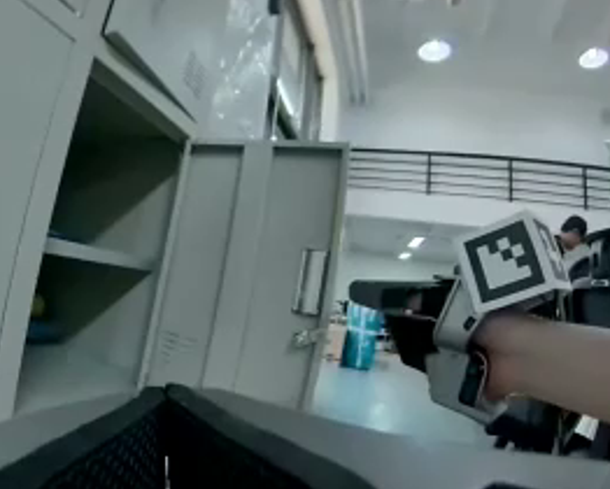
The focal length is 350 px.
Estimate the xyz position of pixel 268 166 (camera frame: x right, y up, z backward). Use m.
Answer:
(-0.051, 0.118, -0.537)

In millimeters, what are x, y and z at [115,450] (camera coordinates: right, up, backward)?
(-41, -51, -70)

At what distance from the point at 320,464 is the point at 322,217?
1.526ft

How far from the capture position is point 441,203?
6409 mm

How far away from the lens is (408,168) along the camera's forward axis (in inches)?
256.84

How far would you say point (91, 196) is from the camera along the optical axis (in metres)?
0.604

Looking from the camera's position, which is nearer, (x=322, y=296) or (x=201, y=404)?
(x=201, y=404)

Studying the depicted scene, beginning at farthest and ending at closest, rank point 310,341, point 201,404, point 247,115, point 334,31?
1. point 334,31
2. point 247,115
3. point 310,341
4. point 201,404

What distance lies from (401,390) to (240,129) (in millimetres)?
3473

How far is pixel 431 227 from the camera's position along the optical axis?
648.5 centimetres

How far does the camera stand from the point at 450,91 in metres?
6.437

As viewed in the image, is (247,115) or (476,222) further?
(476,222)

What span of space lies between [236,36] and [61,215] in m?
0.627

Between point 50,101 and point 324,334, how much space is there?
45.0 cm

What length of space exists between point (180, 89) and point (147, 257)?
28.9cm

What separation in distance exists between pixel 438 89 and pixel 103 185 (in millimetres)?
7053

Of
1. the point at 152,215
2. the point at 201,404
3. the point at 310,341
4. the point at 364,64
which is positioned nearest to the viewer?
the point at 201,404

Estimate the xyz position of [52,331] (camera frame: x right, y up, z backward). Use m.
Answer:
(-0.463, -0.184, -0.546)

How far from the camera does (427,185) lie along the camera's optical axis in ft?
21.164

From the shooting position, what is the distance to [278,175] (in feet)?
1.766

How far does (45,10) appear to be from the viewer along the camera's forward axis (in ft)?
0.746

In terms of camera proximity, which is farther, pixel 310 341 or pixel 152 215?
pixel 152 215

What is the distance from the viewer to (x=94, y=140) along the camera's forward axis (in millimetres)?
595
